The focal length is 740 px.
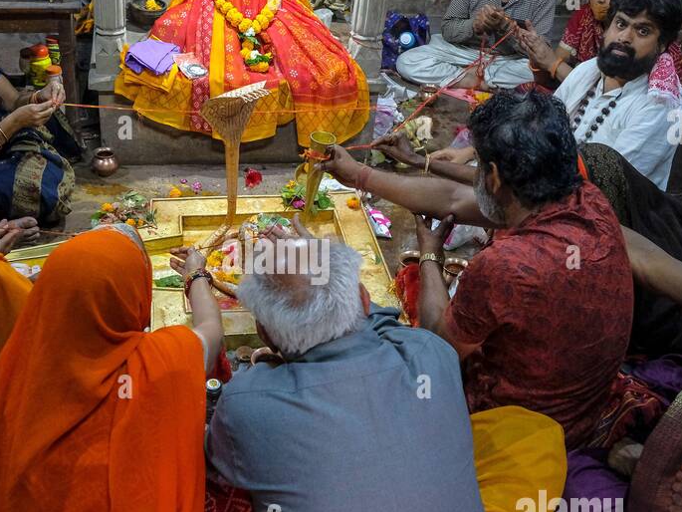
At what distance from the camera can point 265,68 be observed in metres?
5.23

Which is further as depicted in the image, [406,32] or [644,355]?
[406,32]

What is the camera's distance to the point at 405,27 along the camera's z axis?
6916 mm

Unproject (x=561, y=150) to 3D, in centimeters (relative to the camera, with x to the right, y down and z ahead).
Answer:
(79, -37, 280)

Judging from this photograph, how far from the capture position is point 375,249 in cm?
389

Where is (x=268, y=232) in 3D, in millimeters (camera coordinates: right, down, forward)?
(-312, -96, 3143)

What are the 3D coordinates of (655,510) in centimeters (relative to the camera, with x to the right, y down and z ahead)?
(106, 86, 257)

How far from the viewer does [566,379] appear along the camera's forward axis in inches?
110

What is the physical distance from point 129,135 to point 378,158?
1.73 meters

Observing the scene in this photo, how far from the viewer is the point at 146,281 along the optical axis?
2.27m

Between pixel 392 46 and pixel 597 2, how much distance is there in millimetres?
1869

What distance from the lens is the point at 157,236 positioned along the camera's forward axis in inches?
148

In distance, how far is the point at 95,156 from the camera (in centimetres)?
497

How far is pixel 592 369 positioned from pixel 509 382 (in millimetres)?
296

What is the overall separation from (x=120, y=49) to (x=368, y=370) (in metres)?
3.78

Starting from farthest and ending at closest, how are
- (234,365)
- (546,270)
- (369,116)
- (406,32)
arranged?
(406,32)
(369,116)
(234,365)
(546,270)

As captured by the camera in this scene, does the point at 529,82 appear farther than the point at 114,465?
Yes

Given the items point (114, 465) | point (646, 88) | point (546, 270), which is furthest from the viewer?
point (646, 88)

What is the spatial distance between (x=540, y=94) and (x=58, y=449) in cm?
222

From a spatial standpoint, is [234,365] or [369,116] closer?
[234,365]

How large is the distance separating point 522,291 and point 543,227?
29 cm

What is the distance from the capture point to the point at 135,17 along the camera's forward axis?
6.03 m

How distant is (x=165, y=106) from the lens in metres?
4.95
